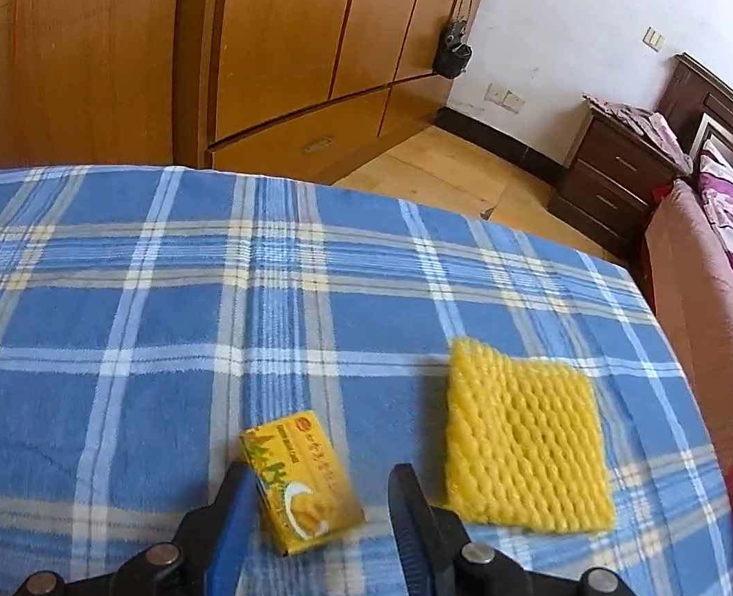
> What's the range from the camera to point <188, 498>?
4.6 inches
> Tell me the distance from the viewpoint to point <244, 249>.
8.1 inches
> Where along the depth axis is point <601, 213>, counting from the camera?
61.6 inches
